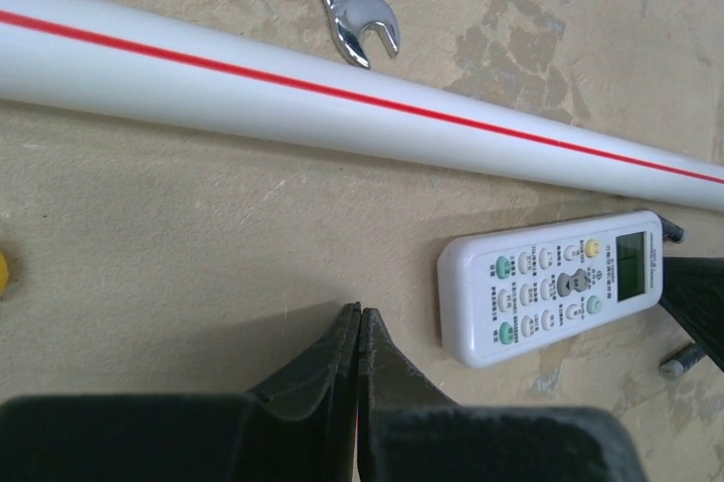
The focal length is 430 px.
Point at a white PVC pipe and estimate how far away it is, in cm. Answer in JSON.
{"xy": [92, 55], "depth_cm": 8.9}
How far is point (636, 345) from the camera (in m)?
0.245
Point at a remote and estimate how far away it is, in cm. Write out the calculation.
Position in the image: (536, 283)
Opposite edges: (543, 226), (560, 339)
Apparent size = √((560 - 543)² + (339 - 226)²) = 114 px
Physical size ≈ 4.8 cm
Distance from the camera = focal length × physical size / apparent size = 430 × 4.8 / 114 = 18.1 cm
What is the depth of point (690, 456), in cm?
28.6
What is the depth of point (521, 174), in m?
0.164
